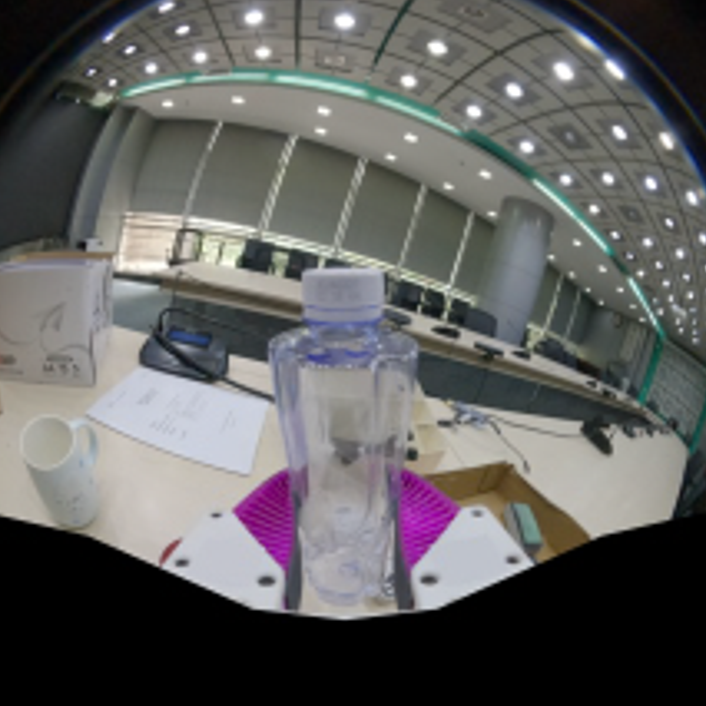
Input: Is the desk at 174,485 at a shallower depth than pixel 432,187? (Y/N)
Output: Y
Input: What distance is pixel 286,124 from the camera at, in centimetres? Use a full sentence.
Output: From the viewpoint of this photo, pixel 286,124 is 335.0 cm away.
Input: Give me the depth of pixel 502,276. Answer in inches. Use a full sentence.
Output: The range from the camera to pixel 502,276 is 155.3 in.
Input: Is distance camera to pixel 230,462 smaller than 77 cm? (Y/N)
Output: Y
